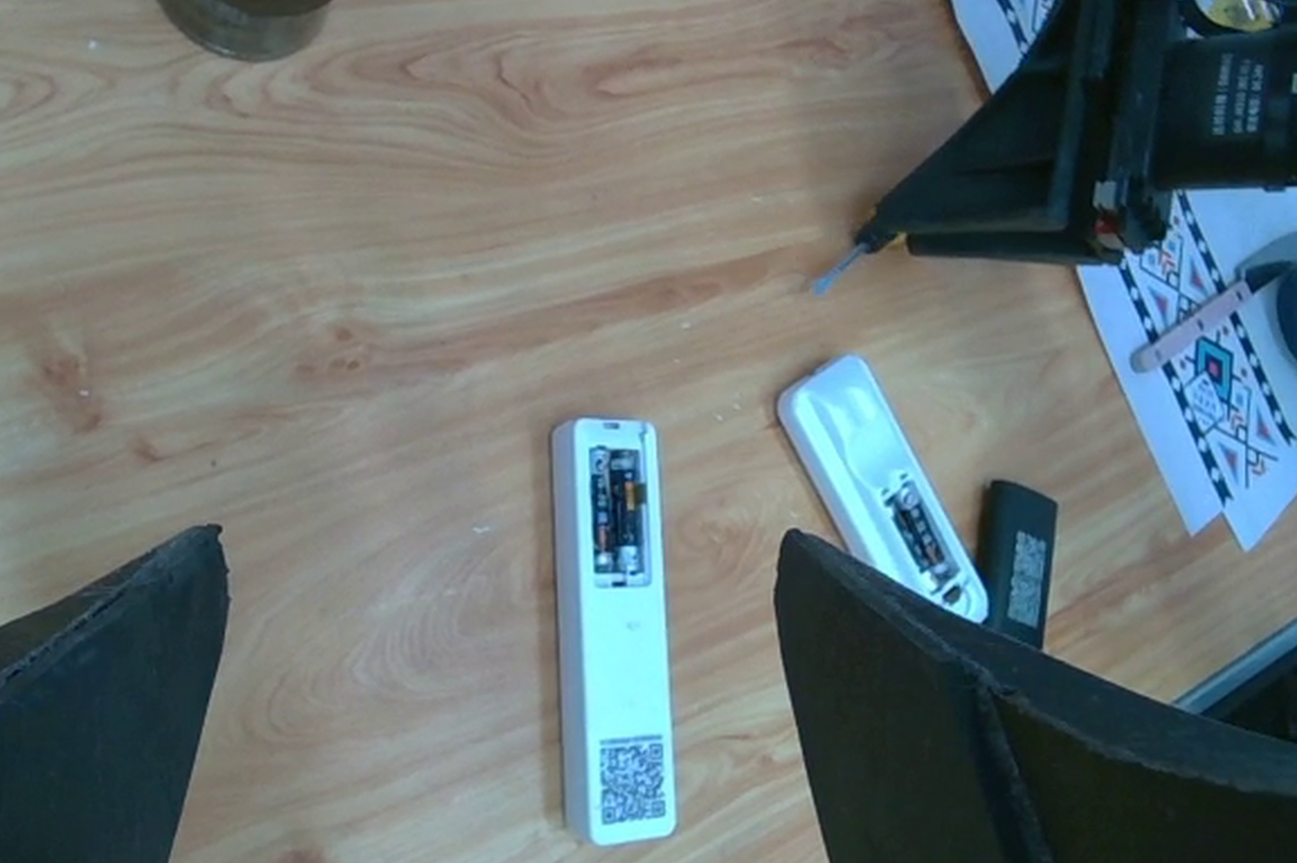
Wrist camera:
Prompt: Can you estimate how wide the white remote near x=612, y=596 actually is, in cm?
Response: Roughly 3.9 cm.

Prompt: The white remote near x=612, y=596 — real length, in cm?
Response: It's about 14.8 cm long.

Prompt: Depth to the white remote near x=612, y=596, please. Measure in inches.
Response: Roughly 13.6 in.

